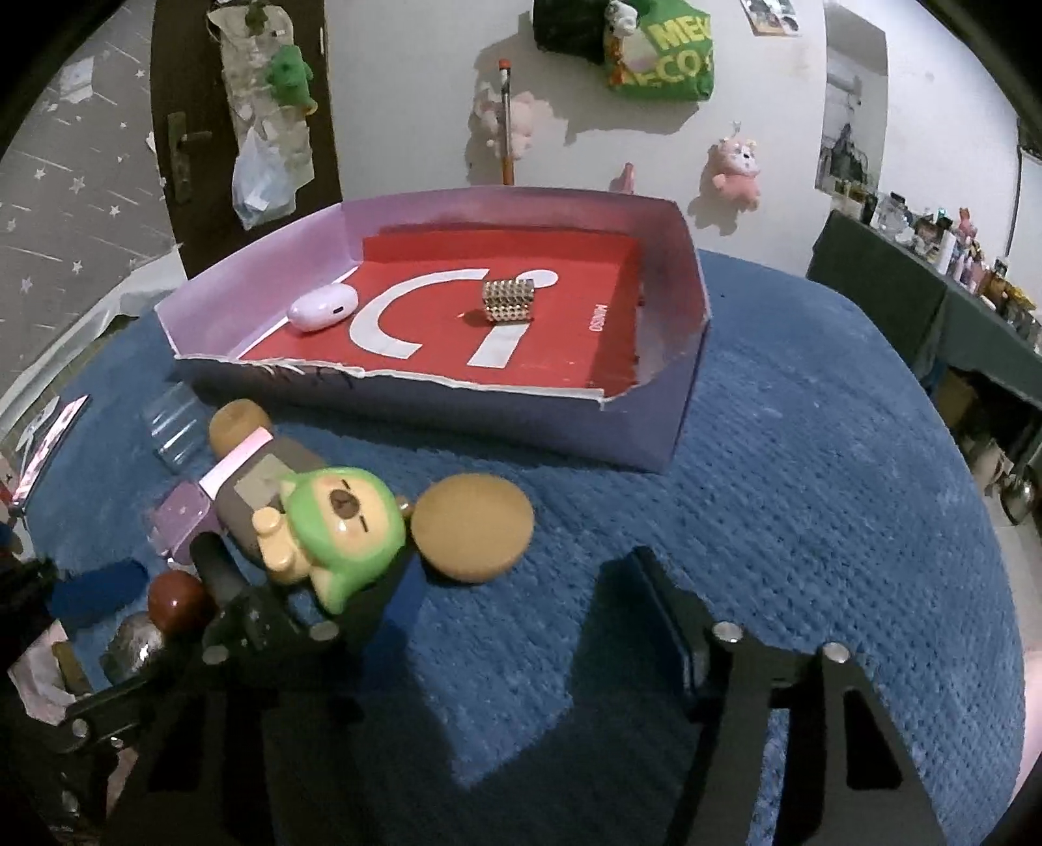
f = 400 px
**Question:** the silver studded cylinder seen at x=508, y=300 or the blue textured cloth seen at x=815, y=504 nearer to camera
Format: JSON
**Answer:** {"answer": "blue textured cloth"}

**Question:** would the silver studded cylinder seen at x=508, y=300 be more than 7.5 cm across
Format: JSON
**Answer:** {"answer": false}

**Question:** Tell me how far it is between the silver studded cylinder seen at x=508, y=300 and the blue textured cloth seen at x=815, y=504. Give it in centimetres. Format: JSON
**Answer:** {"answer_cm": 19.7}

